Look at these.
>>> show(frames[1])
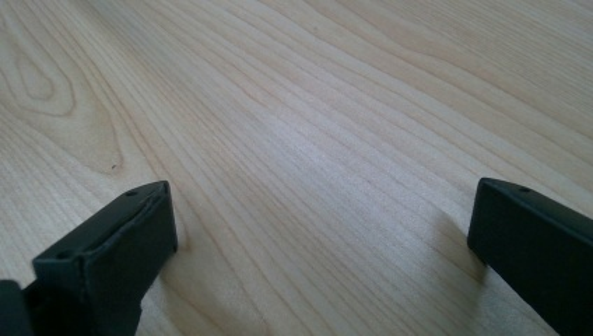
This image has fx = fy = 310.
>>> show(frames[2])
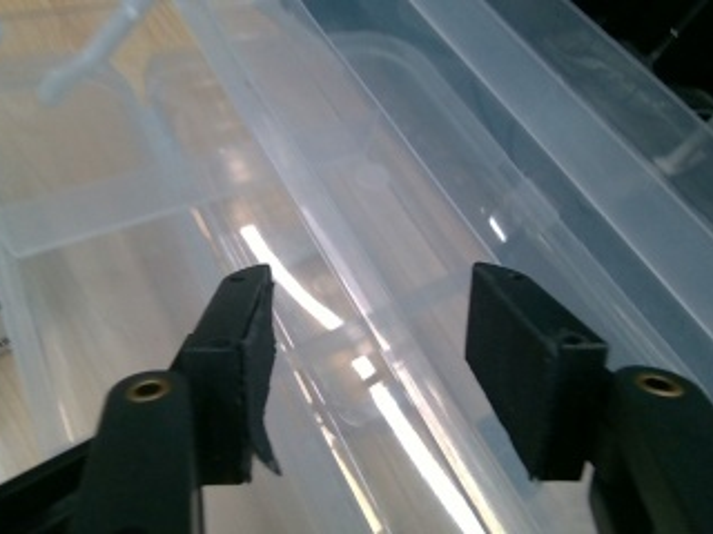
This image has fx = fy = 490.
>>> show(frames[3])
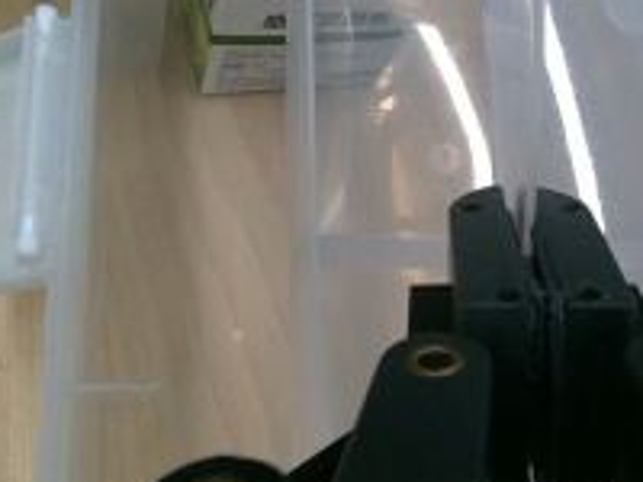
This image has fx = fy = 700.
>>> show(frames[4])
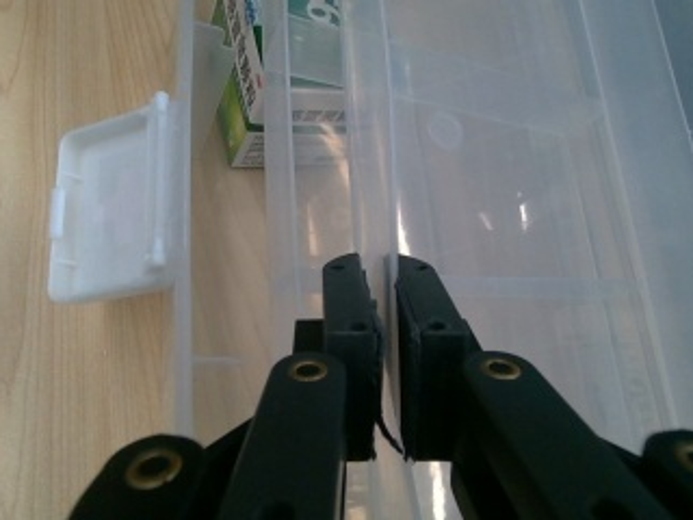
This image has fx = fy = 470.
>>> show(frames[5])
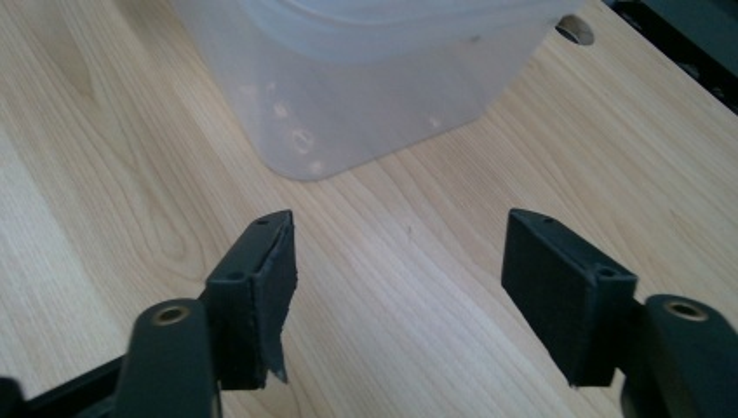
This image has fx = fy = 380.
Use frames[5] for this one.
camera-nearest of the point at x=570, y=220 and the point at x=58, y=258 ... point at x=58, y=258
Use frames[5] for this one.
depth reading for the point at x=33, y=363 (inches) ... 5.6
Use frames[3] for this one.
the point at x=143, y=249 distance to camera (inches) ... 10.7
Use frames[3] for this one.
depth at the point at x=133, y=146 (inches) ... 11.0
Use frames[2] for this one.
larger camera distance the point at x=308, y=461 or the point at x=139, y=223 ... point at x=139, y=223
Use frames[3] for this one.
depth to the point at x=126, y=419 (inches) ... 10.1
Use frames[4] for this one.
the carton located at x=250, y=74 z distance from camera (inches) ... 8.6
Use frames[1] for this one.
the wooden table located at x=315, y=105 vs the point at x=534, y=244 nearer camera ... point at x=534, y=244
